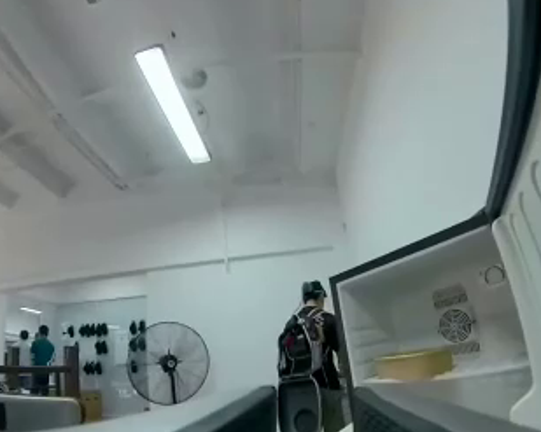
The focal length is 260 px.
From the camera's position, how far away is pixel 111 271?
10.335 ft

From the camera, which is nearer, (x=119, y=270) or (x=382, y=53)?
(x=382, y=53)

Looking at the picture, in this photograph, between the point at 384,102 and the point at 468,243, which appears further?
the point at 384,102

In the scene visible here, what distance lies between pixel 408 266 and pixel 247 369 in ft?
8.130

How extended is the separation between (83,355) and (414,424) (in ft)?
18.709

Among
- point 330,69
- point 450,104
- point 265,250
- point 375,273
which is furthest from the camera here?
point 265,250

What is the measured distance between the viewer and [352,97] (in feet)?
7.190

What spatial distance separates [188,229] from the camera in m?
3.273

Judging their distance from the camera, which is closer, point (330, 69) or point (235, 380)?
point (330, 69)

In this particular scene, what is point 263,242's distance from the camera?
3100 millimetres

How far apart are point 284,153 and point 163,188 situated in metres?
1.736

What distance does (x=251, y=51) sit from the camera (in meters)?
2.001

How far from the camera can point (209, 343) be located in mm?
2608

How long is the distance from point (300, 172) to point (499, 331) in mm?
3044

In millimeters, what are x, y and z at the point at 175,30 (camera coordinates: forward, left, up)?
(1842, 742, 1417)

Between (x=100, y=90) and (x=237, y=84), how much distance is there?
128.3cm

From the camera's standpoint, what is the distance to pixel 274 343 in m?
2.532

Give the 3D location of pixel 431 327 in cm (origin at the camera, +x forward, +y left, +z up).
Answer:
(55.6, -41.1, -28.1)

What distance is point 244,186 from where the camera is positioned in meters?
3.485

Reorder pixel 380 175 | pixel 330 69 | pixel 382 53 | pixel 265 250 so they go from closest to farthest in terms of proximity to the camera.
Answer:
pixel 382 53, pixel 380 175, pixel 330 69, pixel 265 250

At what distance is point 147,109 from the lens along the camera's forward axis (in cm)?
259.6

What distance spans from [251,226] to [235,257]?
43.1 cm

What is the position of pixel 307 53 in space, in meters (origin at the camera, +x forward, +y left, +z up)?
(1.887, -0.244, 1.244)
